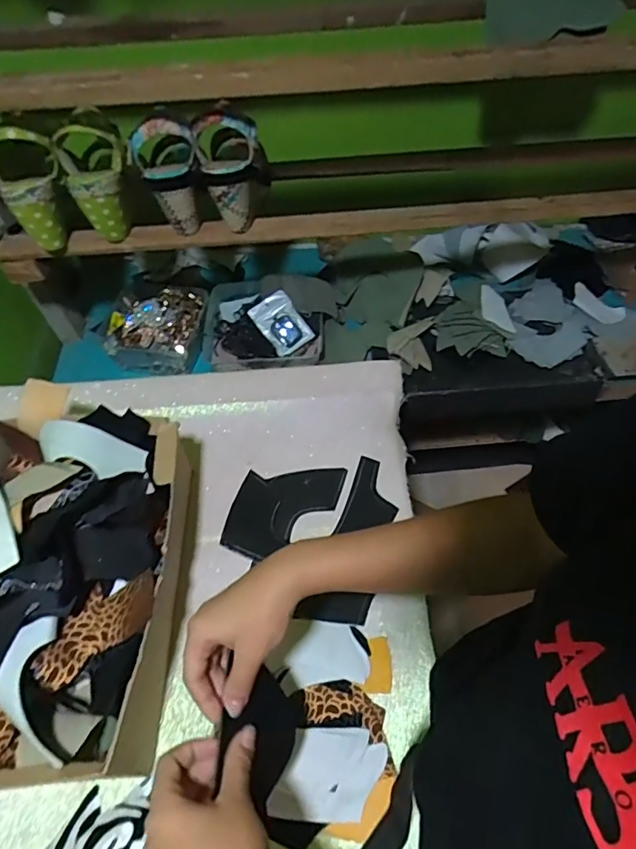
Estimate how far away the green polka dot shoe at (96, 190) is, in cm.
65.6
